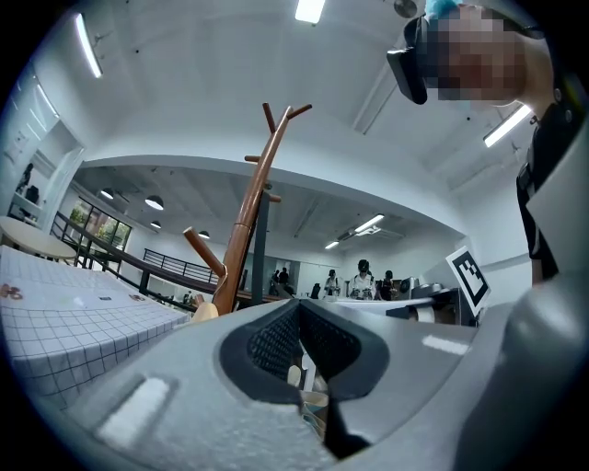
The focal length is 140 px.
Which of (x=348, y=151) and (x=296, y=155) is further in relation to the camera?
(x=348, y=151)

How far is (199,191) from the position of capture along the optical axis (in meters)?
4.060

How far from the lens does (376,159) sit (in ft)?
5.683

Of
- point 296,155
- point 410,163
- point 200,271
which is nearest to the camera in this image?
point 296,155

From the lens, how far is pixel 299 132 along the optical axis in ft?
5.308

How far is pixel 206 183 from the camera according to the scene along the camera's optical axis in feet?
12.239

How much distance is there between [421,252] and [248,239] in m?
4.616

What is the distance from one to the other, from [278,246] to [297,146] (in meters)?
4.011

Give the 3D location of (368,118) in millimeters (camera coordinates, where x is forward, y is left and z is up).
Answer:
(1552, -1050, 1705)

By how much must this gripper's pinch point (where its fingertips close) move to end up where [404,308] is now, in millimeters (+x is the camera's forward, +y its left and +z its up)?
(-21, -80, -8)

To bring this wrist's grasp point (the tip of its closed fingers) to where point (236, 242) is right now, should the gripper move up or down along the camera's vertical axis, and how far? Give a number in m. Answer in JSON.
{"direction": "up", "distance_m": 0.039}

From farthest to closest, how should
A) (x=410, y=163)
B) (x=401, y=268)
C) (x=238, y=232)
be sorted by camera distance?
(x=401, y=268) > (x=410, y=163) > (x=238, y=232)

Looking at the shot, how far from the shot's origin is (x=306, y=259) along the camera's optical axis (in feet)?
16.868

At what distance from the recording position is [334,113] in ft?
5.528

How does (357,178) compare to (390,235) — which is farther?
(390,235)

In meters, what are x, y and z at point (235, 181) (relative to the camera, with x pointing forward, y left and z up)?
(3.680, 1.788, 1.515)

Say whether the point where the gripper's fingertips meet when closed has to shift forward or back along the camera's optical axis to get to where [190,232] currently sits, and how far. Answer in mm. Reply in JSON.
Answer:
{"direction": "forward", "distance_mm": 48}

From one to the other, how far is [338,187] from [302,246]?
3.983 meters

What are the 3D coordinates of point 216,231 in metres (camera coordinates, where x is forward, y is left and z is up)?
(5.038, 3.170, 0.103)

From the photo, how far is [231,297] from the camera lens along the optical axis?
0.198m

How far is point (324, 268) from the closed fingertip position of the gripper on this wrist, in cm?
536.8

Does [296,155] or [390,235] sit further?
[390,235]

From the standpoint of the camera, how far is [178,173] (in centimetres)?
324.8

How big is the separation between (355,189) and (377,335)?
1.577 m

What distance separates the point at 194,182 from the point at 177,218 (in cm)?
258.3

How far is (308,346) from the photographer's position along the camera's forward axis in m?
0.090

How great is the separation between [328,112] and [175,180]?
4821mm
